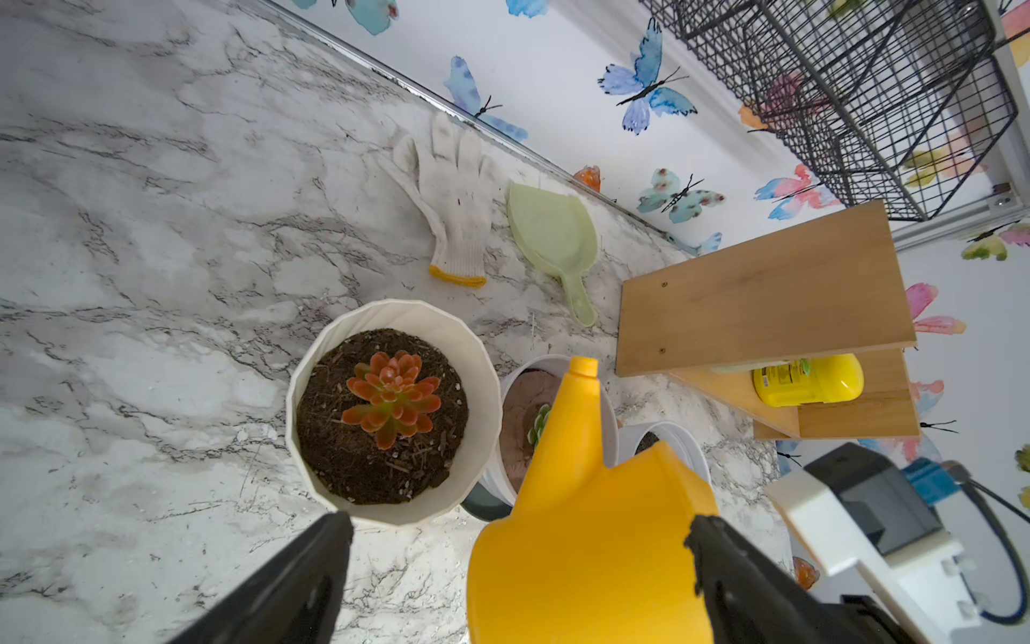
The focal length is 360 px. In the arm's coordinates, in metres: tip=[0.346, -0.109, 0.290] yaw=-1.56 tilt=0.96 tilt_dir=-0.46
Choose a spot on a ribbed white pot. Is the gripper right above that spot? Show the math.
Ribbed white pot: pixel (479, 346)
Where the gripper would land: (364, 494)
Gap right in the picture ≈ 0.060 m
Gap up in the picture ≈ 0.097 m
Picture right, in the arm's axes = (cos(yaw), sin(yaw)) = (cos(-1.56), sin(-1.56)) = (0.011, -1.000)
Picture up, in the arm's axes = (-sin(yaw), cos(yaw)) = (1.000, 0.011)
Move = gap right · picture right + gap up · picture up = 0.060 · (0.011, -1.000) + 0.097 · (1.000, 0.011) = (0.098, -0.059) m
Target = tip + move = (0.346, -0.109) + (0.098, -0.059) = (0.444, -0.168) m
Distance to move = √(0.098² + (-0.059)²) = 0.114 m
Lined up (within 0.02 m)? 0.114 ≥ 0.02, so no
